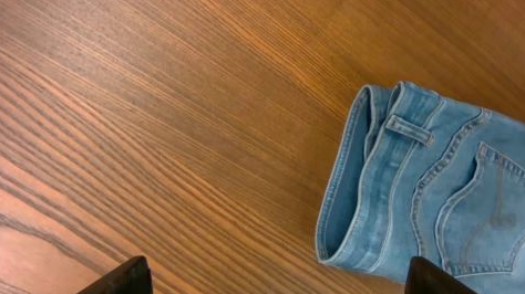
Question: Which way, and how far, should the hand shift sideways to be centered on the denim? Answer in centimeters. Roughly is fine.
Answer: right: 17

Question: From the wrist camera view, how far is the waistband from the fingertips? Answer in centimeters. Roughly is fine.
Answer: 24

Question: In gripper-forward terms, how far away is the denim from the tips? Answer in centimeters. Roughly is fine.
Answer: 21

